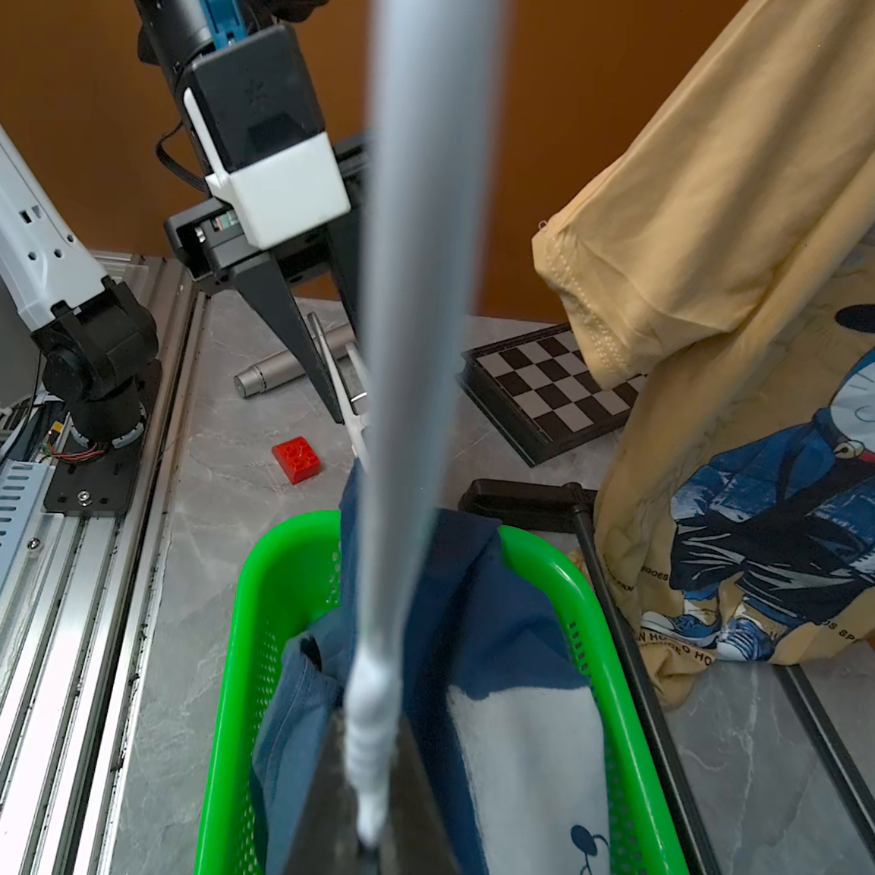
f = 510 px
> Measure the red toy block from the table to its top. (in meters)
0.018 m
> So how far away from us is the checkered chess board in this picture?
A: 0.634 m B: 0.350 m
A
